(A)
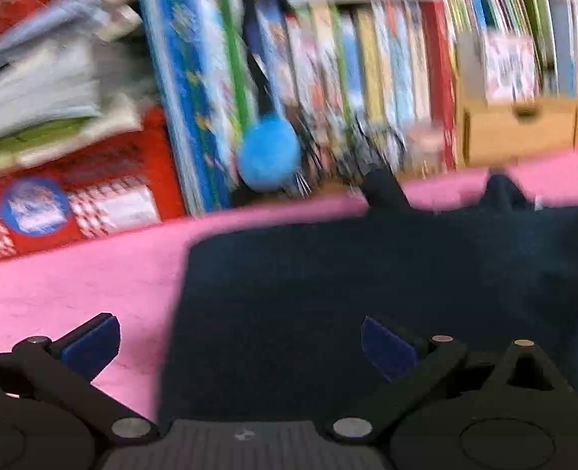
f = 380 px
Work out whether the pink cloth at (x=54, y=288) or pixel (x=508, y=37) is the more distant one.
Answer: Pixel (x=508, y=37).
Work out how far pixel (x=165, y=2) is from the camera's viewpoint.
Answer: 12.4 in.
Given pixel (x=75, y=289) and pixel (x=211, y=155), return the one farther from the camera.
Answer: Pixel (x=211, y=155).
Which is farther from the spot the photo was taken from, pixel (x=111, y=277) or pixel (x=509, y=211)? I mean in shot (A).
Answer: Pixel (x=111, y=277).
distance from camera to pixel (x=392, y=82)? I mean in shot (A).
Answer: 17.3 in.
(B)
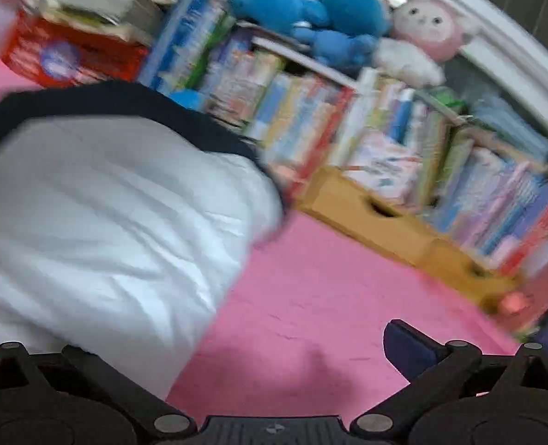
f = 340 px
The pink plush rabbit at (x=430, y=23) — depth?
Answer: 21.9 in.
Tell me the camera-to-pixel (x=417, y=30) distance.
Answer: 22.4 in.
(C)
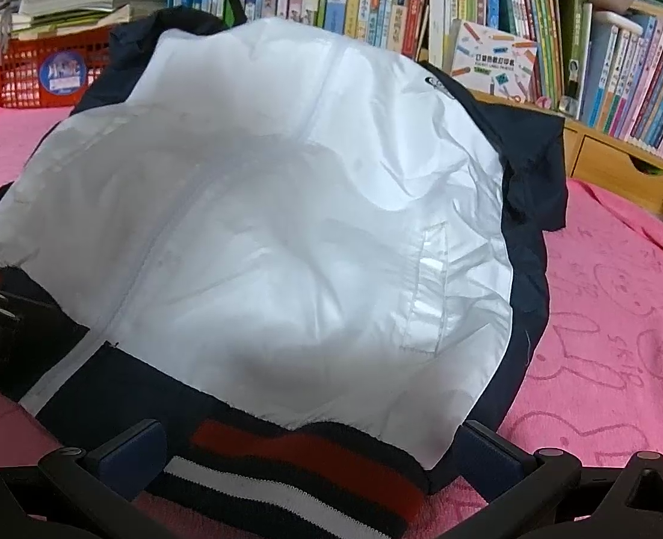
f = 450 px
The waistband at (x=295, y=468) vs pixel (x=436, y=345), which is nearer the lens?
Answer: The waistband at (x=295, y=468).
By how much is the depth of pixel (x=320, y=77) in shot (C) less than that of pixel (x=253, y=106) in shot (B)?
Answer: 8.3 in.
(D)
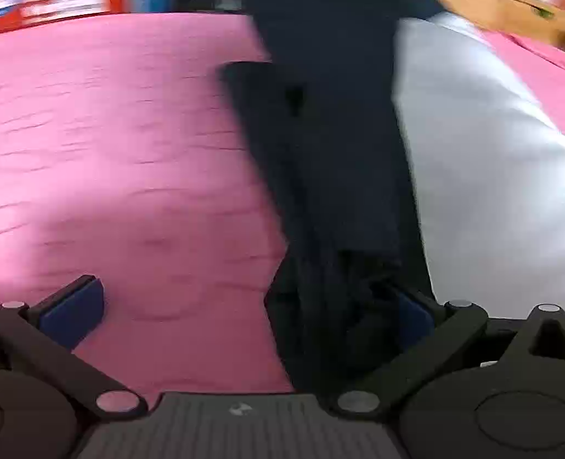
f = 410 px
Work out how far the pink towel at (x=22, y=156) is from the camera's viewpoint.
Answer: 8.4 in.
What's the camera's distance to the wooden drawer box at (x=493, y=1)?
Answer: 21.6 in.
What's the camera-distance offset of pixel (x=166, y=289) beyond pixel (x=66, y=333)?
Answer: 2.4 in.
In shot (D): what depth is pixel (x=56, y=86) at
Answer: 11.1 in.
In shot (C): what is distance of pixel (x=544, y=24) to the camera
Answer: 21.3 in.
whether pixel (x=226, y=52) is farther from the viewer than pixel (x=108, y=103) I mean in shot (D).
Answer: Yes.
